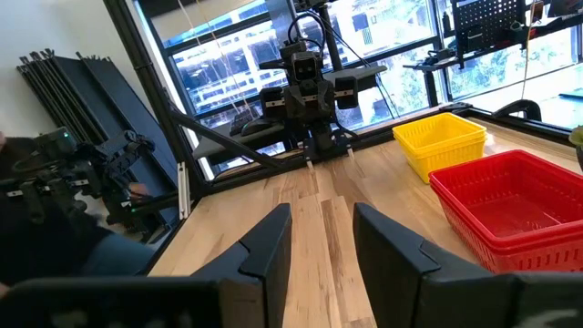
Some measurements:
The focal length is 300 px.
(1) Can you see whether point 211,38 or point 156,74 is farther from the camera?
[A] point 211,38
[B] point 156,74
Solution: [A] point 211,38
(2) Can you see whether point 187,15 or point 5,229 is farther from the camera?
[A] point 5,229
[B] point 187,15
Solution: [B] point 187,15
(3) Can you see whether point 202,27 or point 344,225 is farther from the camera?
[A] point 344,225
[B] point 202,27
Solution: [B] point 202,27
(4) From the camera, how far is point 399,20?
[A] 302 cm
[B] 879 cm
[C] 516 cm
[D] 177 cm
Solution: [A] 302 cm
